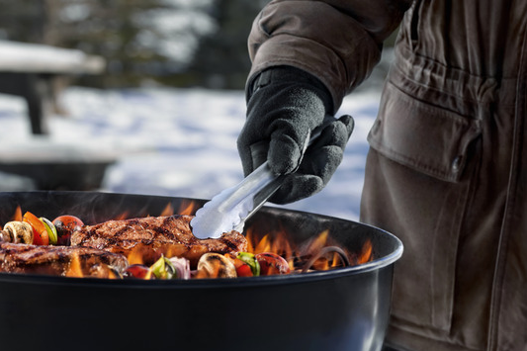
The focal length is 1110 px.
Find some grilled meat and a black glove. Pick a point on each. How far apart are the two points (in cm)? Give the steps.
Grilled meat: pixel (32, 259), depth ≈ 102.0 cm
Black glove: pixel (289, 131), depth ≈ 110.1 cm
Difference across the image ≈ 27.5 cm
Depth difference = 110.1 - 102.0 = 8.1 cm
Distance = √(difference across the image² + depth difference²) = √(27.5² + 8.1²) = 28.7 cm
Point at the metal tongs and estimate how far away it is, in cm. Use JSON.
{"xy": [237, 203], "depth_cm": 108.3}
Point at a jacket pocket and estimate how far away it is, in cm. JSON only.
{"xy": [421, 199], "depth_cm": 123.5}
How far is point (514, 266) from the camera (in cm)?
118.0
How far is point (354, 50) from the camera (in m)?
1.222
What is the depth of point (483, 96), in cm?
117.1
